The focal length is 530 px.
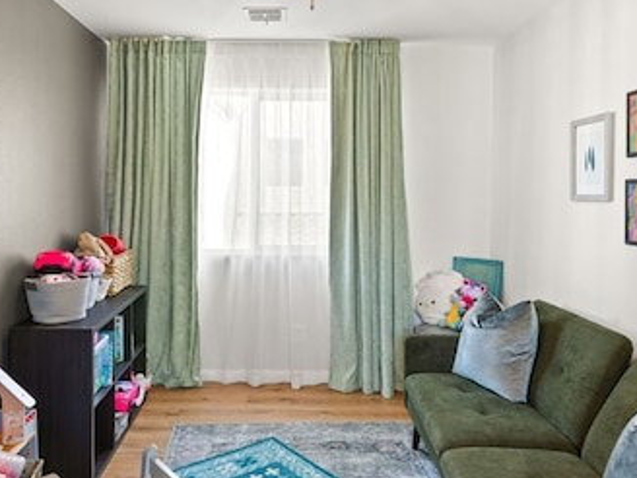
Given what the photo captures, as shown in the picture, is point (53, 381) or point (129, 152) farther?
point (129, 152)

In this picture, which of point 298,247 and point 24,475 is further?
point 298,247

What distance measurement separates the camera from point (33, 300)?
101 inches

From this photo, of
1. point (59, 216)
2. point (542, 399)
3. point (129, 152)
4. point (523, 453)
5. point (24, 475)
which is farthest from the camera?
point (129, 152)

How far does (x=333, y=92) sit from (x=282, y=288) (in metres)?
1.50

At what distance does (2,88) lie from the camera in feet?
7.87

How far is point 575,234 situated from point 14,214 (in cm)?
294

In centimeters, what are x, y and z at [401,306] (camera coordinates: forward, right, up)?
(392, 58, -47)

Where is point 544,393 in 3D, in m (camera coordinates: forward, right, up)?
(2.62, 1.05, -0.71)

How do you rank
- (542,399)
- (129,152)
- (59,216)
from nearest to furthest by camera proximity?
(542,399) < (59,216) < (129,152)

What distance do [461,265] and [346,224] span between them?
3.06 feet

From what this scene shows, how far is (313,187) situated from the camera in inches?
156

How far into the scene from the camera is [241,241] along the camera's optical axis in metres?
3.96

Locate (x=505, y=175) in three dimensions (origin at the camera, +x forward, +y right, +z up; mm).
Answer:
(3879, 1325, 463)

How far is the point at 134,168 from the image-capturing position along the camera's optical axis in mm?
3739

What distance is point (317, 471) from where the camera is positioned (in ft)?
9.31

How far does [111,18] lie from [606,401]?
336 centimetres

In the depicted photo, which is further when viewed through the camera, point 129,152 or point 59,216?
point 129,152

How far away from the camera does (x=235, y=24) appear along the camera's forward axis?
11.1ft

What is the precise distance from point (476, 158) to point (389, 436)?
2120mm

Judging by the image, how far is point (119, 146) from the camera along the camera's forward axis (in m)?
3.72

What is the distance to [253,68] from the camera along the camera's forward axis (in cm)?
385

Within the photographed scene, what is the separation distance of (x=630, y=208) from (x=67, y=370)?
2.74 m
